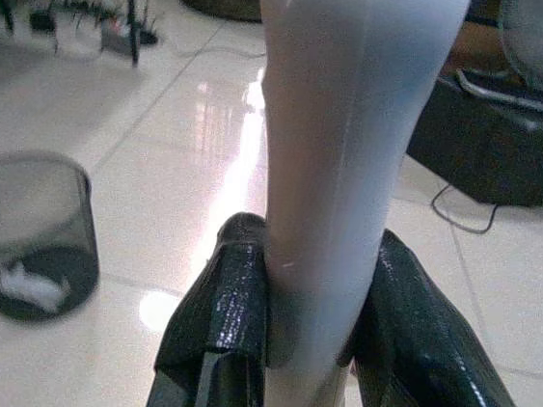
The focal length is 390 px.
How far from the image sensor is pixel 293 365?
0.249ft

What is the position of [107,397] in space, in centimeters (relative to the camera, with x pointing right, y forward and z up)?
(-27.8, 67.3, -33.0)

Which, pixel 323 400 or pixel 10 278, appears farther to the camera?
pixel 10 278

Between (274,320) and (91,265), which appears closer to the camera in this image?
(274,320)

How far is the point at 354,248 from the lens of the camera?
60mm

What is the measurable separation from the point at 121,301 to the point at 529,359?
2.864 ft

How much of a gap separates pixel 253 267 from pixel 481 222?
4.154ft

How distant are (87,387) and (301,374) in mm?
741

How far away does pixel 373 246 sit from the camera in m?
0.062

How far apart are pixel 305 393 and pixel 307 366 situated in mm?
10

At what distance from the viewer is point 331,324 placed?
0.068 m

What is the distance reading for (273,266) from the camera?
0.218 feet

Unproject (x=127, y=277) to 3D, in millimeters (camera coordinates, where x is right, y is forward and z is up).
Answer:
(-307, 846, -158)

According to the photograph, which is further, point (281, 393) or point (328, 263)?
point (281, 393)

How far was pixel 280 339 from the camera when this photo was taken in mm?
72

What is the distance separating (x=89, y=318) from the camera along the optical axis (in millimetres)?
773

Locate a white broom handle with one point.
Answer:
(348, 159)

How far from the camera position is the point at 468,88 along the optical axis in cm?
116.3
